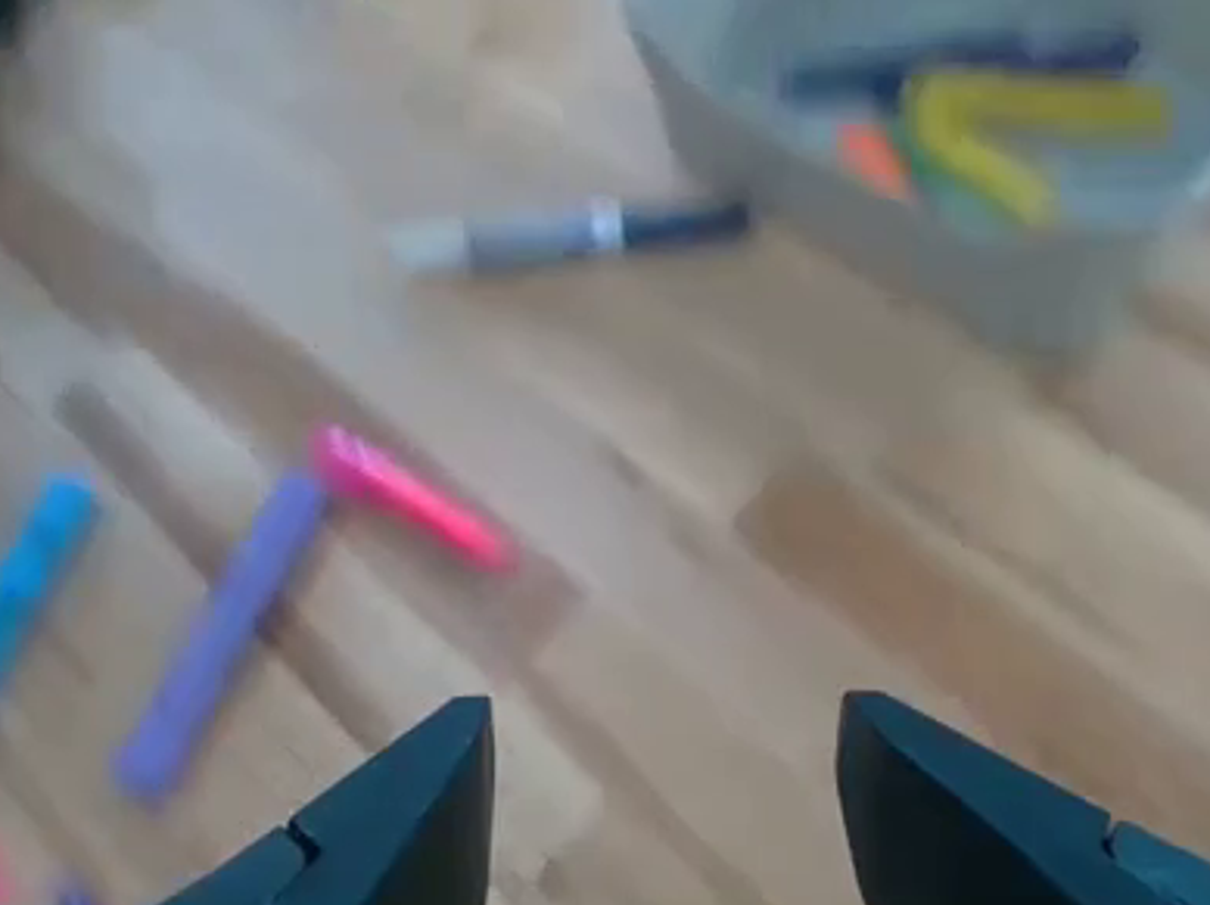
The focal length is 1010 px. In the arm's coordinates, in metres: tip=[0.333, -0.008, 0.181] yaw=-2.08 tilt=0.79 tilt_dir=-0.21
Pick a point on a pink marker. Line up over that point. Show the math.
Pink marker: at (409, 499)
Where the gripper would land: (812, 880)
Error right in the image ≈ -0.126 m
Error up in the image ≈ 0.127 m
Image right, in the arm's axes = (cos(yaw), sin(yaw)) = (cos(-2.08), sin(-2.08)) = (-0.487, -0.873)
Image up, in the arm's axes = (-sin(yaw), cos(yaw)) = (0.873, -0.487)
Move = error right × image right + error up × image up = -0.126 × (-0.487, -0.873) + 0.127 × (0.873, -0.487) = (0.172, 0.048) m
Goal = tip + move = (0.333, -0.008) + (0.172, 0.048) = (0.505, 0.040) m
Length of the move = √(0.172² + 0.048²) = 0.179 m
Lined up to begin with (within 0.02 m)? 0.179 ≥ 0.02, so no
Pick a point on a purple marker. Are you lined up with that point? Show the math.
Purple marker: at (222, 639)
Where the gripper would land: (812, 880)
Error right in the image ≈ -0.194 m
Error up in the image ≈ 0.082 m
Image right, in the arm's axes = (cos(yaw), sin(yaw)) = (cos(-2.08), sin(-2.08)) = (-0.487, -0.873)
Image up, in the arm's axes = (-sin(yaw), cos(yaw)) = (0.873, -0.487)
Move = error right × image right + error up × image up = -0.194 × (-0.487, -0.873) + 0.082 × (0.873, -0.487) = (0.166, 0.129) m
Goal = tip + move = (0.333, -0.008) + (0.166, 0.129) = (0.499, 0.121) m
Length of the move = √(0.166² + 0.129²) = 0.210 m
Lined up (within 0.02 m)? 0.210 ≥ 0.02, so no
